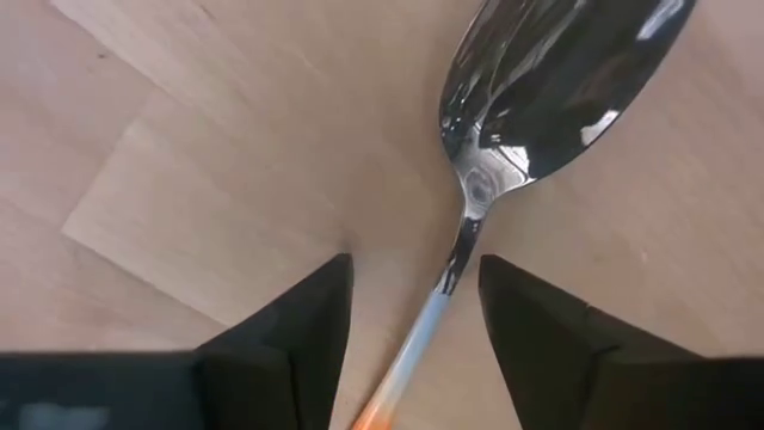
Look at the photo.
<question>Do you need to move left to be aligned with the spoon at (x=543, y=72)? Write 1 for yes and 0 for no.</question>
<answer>0</answer>
